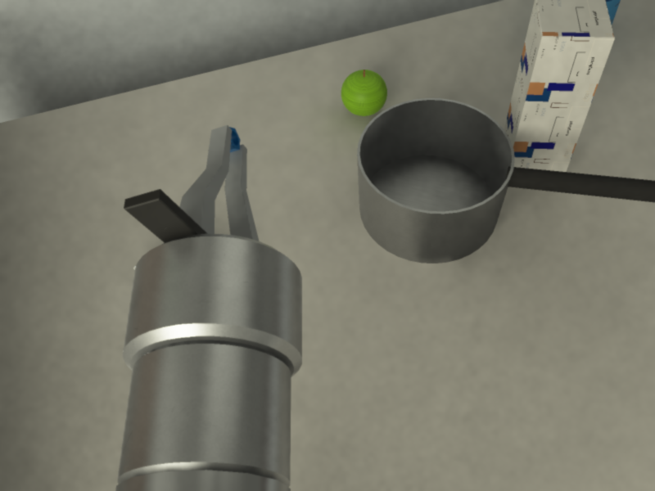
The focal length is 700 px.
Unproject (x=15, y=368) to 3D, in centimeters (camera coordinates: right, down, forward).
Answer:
(-32.8, 12.9, 73.3)

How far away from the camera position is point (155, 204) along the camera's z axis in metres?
0.300

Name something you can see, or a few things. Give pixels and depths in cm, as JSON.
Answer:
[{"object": "box", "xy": [557, 80], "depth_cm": 73.0}, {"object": "pot", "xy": [452, 176], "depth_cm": 85.8}]

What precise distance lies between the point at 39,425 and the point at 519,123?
0.600 m

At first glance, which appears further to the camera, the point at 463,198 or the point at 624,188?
the point at 463,198

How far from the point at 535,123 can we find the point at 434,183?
0.138 meters

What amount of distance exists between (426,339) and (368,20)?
0.669 metres

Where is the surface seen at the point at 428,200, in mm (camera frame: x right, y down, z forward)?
(121, -54, 837)

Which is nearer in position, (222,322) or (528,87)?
(222,322)

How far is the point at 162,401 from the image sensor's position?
283 millimetres

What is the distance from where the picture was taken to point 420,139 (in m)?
0.857

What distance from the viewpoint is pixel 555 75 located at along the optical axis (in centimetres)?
72.5

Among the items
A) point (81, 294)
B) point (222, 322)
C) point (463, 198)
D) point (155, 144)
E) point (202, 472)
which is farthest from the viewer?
point (155, 144)

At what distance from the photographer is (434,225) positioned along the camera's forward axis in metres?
0.728

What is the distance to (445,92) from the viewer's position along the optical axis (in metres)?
0.949

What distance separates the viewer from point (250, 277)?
0.309 meters

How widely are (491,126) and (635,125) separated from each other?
9.47 inches

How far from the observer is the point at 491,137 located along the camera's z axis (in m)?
0.799
